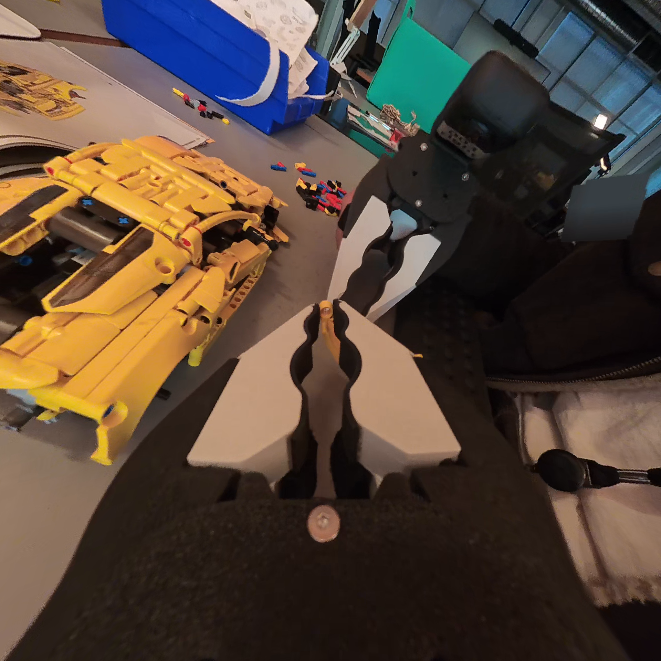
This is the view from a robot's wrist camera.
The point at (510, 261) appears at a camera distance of 320 mm.
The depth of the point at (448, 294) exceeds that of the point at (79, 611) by 297 mm.
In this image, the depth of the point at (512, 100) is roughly 137 mm.
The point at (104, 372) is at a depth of 103 mm.
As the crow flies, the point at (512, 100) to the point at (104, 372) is 220 mm.
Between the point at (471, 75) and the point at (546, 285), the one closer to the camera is the point at (471, 75).
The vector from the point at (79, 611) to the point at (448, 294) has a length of 360 mm.
